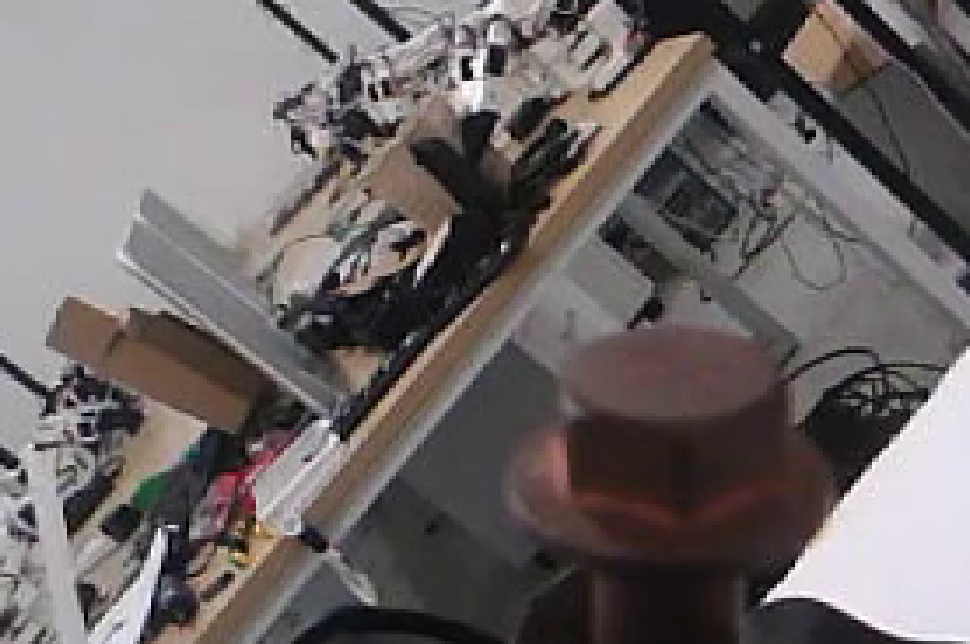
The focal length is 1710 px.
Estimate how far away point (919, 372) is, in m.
2.625
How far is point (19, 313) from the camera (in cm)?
493.8
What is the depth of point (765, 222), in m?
3.702
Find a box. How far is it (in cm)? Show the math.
Position in the image: (152, 355)
Endpoints: (56, 311), (258, 401)
Size in pixels = √((258 - 56)² + (401 - 311)²) = 221 px
Actual size ≈ 28.8 cm
Depth = focal length · actual size / size in pixels = 1710 · 28.8 / 221 = 222.8 cm
